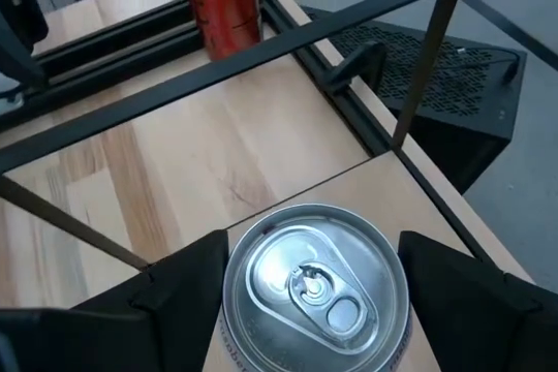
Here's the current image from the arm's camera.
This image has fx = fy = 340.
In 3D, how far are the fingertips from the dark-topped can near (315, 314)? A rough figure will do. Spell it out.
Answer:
Two centimetres.
